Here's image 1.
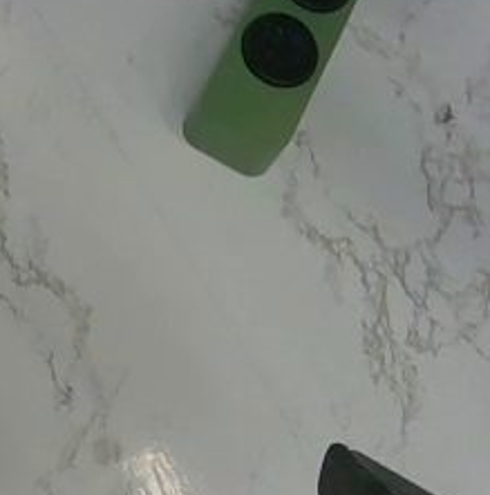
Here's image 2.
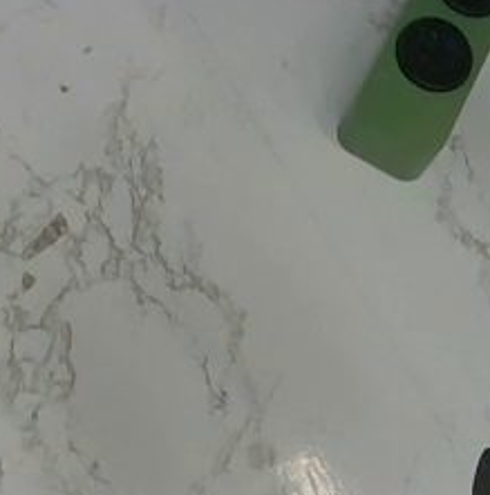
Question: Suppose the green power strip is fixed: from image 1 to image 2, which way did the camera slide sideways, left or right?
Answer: left

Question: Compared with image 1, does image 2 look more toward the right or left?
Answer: left

